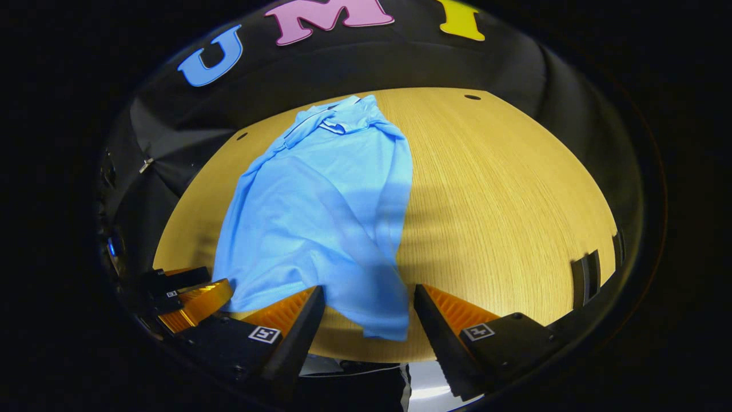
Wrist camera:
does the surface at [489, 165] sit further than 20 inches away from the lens No
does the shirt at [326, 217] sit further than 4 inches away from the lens Yes
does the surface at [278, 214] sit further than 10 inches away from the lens No
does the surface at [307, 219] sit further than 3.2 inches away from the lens Yes
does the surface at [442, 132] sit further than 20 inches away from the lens No
